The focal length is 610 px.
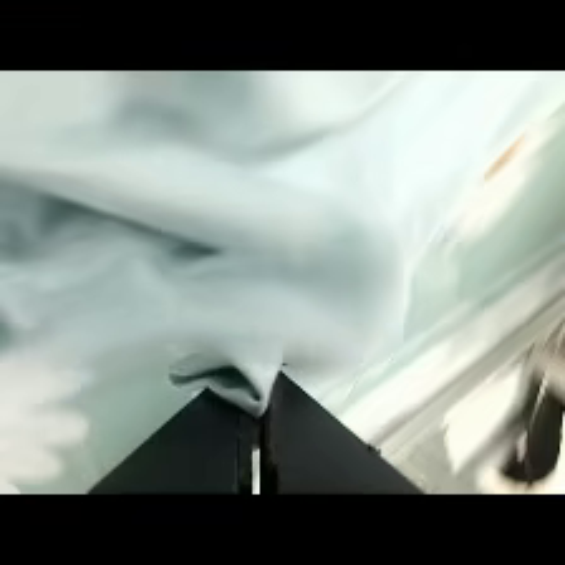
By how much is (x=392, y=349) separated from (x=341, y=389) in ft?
0.148

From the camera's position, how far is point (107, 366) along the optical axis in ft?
0.751

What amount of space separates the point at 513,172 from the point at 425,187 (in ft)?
0.316

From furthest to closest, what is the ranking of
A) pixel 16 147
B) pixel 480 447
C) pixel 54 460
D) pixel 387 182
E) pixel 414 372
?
pixel 480 447 → pixel 414 372 → pixel 387 182 → pixel 54 460 → pixel 16 147

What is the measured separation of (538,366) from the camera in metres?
0.521

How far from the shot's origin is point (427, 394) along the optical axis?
0.448m

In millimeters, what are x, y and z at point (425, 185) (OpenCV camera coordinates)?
(86, -57, 323)

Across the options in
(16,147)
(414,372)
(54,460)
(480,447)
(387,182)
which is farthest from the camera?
(480,447)

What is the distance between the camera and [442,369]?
448 millimetres

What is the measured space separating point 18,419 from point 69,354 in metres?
0.029

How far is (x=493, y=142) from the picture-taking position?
350 mm

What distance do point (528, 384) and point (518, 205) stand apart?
0.804ft

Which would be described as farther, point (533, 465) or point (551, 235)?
point (533, 465)

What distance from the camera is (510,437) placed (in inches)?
23.90

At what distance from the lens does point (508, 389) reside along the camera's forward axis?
54.7 cm

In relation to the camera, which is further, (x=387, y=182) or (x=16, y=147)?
(x=387, y=182)

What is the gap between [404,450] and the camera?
0.428 m

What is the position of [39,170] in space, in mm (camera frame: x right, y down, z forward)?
(-67, -37, 182)

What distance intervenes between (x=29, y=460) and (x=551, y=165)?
37.3cm

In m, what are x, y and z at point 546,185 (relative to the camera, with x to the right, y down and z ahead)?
(0.198, -0.075, 0.424)

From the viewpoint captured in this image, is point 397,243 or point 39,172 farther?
point 397,243

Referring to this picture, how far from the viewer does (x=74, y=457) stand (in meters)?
0.239

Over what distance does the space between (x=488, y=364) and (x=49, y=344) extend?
385mm
